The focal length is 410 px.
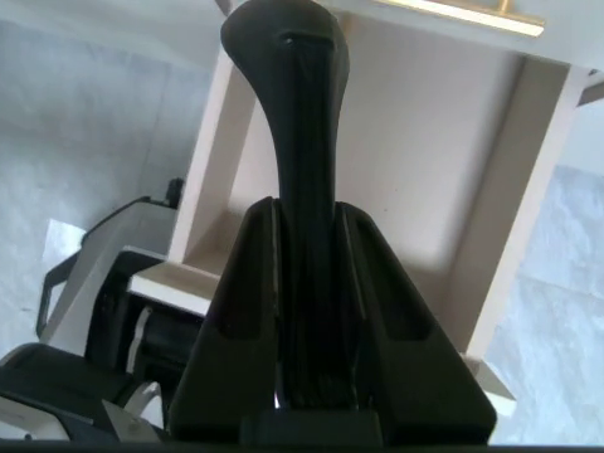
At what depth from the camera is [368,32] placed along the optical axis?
1.756 ft

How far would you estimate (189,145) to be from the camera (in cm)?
93.5

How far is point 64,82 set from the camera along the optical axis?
3.102ft

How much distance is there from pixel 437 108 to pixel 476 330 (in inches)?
11.01

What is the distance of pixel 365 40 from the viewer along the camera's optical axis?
53.8 cm

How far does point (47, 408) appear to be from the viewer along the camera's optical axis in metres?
0.342

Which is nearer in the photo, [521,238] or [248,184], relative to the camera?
[521,238]

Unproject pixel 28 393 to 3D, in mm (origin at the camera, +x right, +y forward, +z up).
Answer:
(-244, 351, -149)

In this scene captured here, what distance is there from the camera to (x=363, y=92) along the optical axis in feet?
1.798

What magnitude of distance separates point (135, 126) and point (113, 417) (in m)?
0.749

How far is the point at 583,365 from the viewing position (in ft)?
3.015

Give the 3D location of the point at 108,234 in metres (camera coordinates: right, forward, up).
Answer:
(-0.365, 0.758, -0.015)

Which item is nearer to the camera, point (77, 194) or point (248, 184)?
point (248, 184)

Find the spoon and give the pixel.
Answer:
[292, 88]

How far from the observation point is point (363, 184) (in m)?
0.567

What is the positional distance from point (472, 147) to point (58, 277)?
2.622 feet

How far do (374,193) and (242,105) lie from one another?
21.1 cm

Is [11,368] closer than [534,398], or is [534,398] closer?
[11,368]
